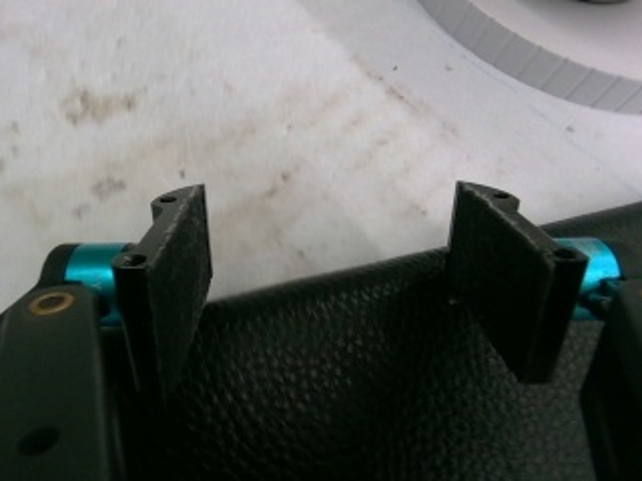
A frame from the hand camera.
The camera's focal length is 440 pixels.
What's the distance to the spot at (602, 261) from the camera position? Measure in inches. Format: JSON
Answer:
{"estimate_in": 3.1}
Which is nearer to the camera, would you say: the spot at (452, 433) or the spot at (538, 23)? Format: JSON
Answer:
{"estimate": "spot at (452, 433)"}
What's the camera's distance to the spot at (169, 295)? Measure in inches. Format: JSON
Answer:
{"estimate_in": 2.7}
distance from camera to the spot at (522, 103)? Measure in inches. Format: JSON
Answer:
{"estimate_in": 6.5}
